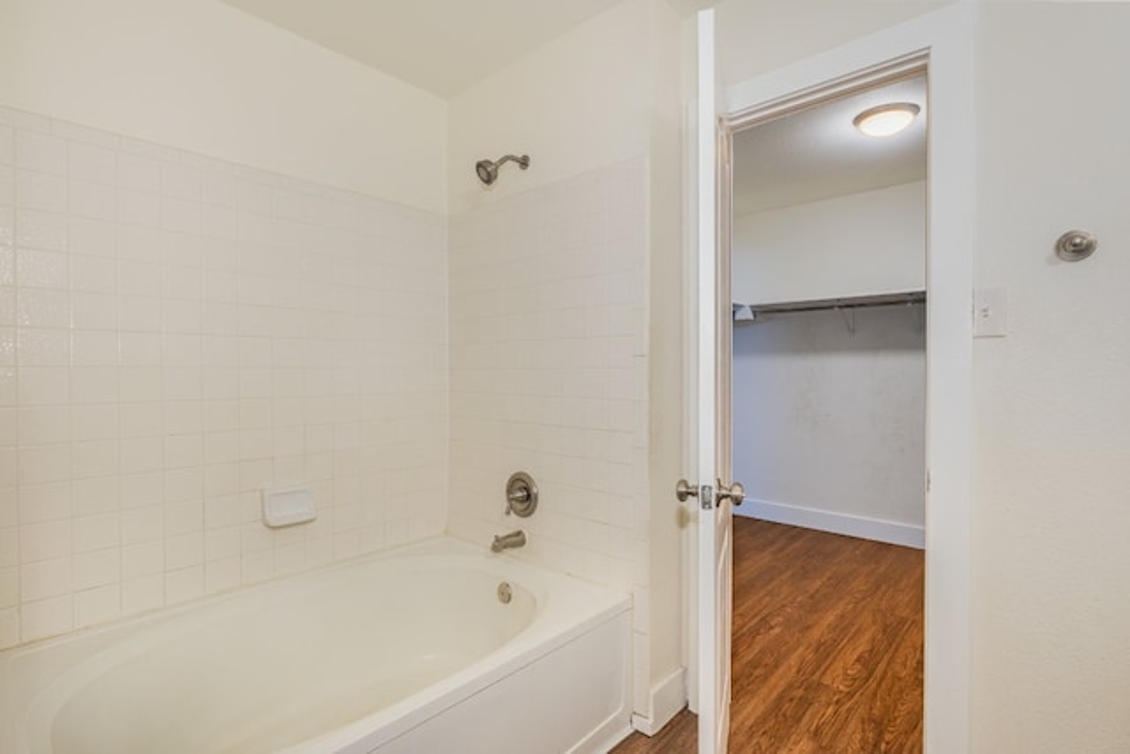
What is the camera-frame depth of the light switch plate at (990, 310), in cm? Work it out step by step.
Opposite edges: (990, 288), (990, 337)
Physical size parallel to the image plane ~ 12.1 cm
Apparent size = 337 - 288 = 49 px
Focal length ~ 530 px
Depth = focal length * physical size / apparent size = 530 * 12.1 / 49 = 130.9 cm
